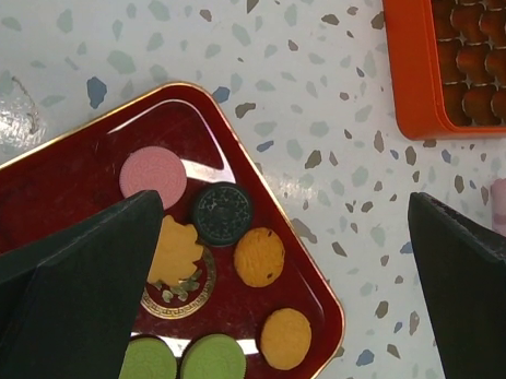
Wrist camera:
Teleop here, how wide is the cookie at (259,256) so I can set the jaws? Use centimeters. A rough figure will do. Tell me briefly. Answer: Something like 4 cm.
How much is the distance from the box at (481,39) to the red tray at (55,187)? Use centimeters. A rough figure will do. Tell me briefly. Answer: Roughly 40 cm in a straight line.
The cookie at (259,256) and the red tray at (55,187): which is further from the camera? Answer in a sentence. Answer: That would be the cookie.
